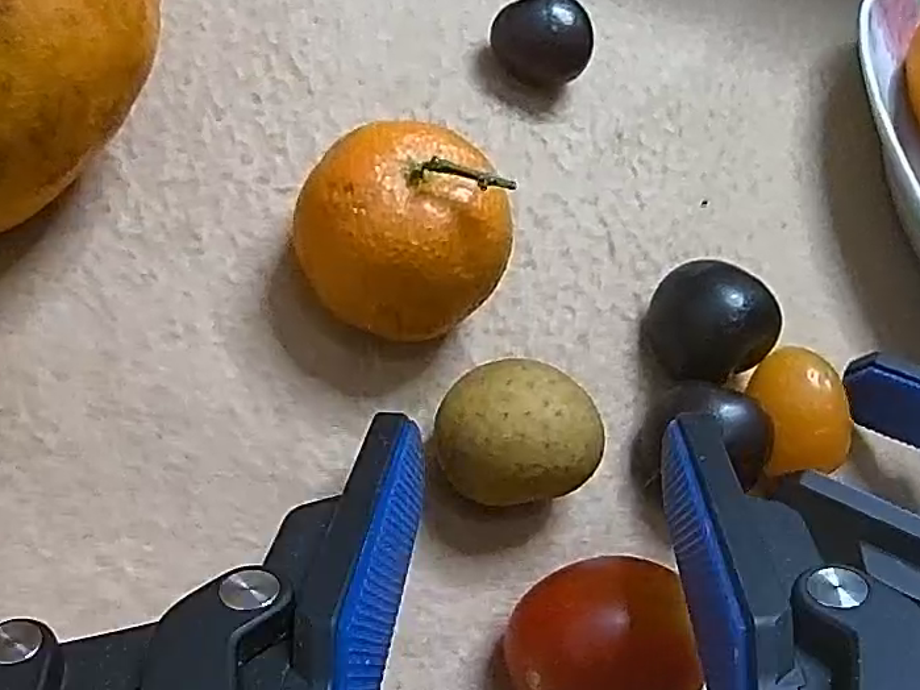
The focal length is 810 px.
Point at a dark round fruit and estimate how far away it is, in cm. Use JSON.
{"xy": [708, 324], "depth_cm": 15.4}
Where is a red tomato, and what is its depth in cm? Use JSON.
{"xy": [599, 656], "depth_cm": 10.2}
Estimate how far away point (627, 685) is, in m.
0.101
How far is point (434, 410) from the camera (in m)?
0.137
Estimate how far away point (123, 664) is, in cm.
6.8
